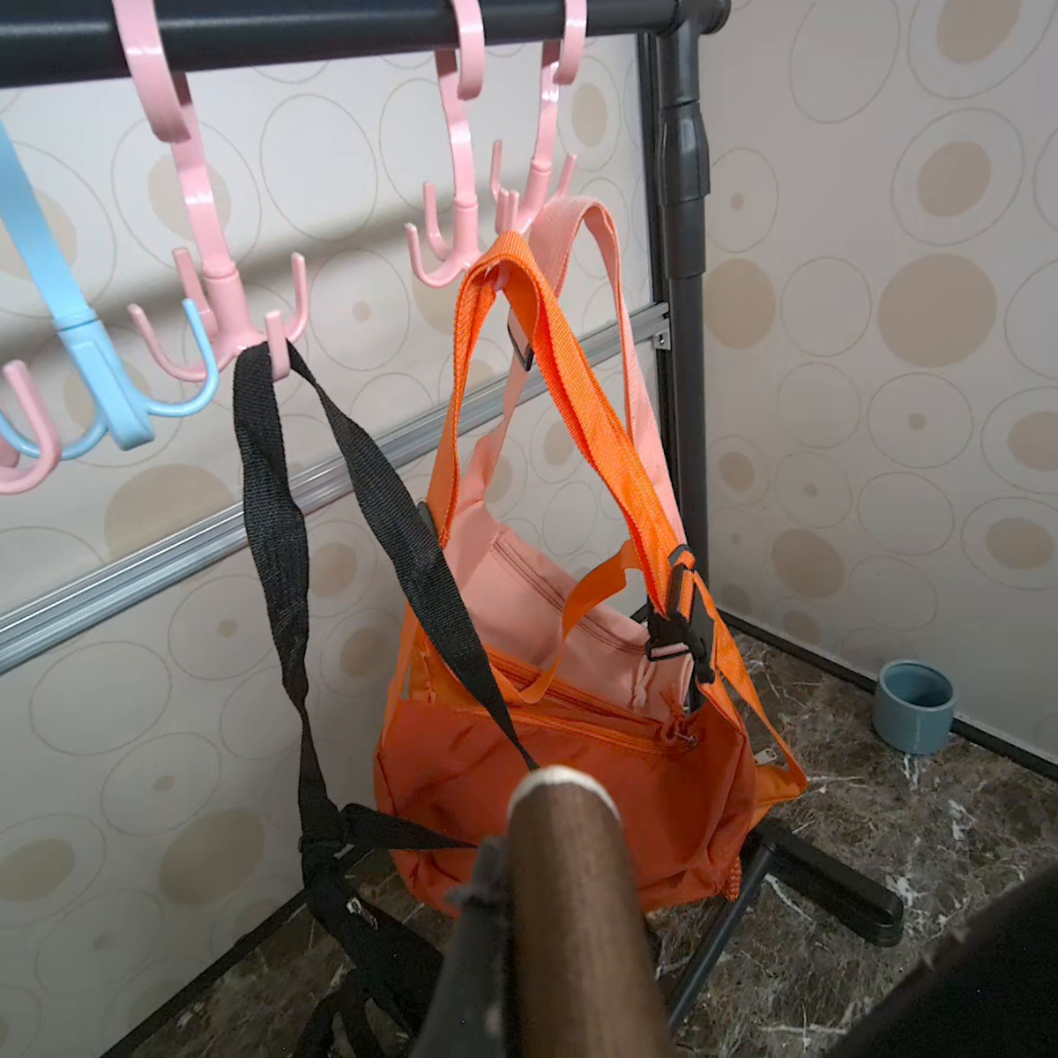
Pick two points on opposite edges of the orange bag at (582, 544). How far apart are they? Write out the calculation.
Actual span ≈ 39.3 cm
Opposite edges: (482, 256), (704, 896)
Span in the image = √((704 - 482)² + (896 - 256)²) = 677 px
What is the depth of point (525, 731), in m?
0.435
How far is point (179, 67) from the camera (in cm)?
18.1
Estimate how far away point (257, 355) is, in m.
0.222
